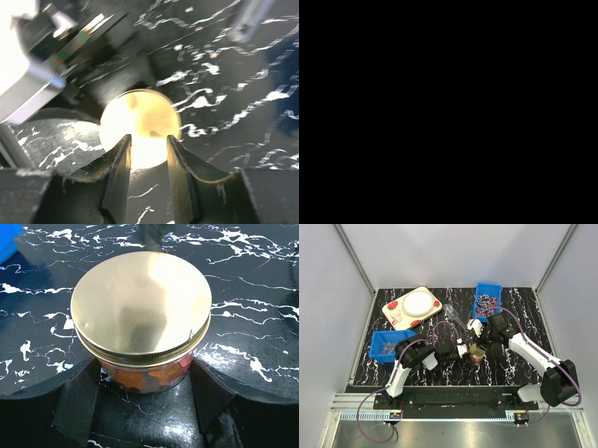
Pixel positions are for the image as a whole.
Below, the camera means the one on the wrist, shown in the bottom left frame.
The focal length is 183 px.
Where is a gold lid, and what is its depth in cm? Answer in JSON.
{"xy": [140, 303], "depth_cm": 10.0}
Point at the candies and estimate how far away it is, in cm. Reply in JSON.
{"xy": [144, 375], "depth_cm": 10.6}
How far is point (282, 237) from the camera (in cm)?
24.2
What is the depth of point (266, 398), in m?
0.07
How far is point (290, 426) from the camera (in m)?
0.05
